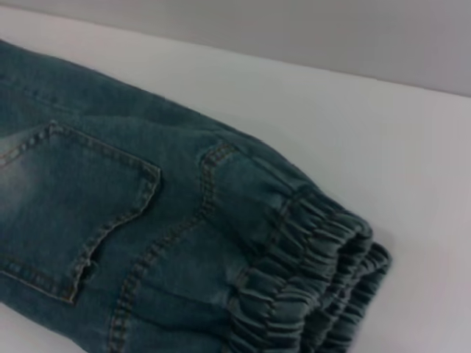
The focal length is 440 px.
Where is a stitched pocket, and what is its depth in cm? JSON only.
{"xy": [71, 187], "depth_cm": 34.4}
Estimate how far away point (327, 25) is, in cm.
38.1
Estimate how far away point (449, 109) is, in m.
0.346
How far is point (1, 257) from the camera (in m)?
0.324
